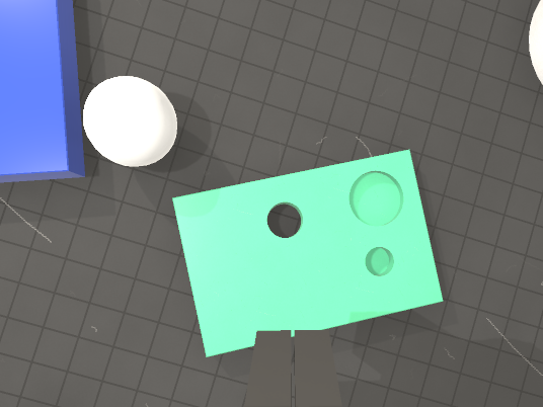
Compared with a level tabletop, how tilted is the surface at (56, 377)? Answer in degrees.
0
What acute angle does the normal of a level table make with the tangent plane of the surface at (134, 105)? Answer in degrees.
68
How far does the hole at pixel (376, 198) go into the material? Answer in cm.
0.5
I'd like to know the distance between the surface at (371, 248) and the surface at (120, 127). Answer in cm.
13.6
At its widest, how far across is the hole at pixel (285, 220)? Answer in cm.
1.9
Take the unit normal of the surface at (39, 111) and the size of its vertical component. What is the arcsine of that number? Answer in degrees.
90
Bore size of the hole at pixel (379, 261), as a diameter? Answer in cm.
1.6
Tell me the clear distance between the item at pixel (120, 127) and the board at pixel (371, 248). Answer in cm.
2.0
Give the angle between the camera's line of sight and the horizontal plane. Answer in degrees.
84
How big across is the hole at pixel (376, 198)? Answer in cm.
3.0
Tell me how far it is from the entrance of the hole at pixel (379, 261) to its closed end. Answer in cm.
0.8
